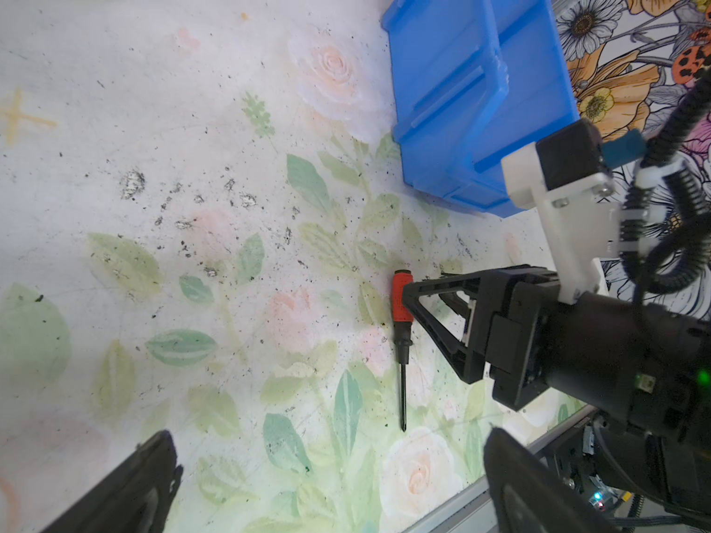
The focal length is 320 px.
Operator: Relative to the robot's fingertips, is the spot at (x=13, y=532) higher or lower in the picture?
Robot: lower
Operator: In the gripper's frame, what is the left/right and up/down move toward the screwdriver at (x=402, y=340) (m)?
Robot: right by 0.060 m, then down by 0.078 m
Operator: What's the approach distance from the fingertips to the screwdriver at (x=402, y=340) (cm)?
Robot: 14.8 cm
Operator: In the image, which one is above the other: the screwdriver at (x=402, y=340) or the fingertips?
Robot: the screwdriver at (x=402, y=340)
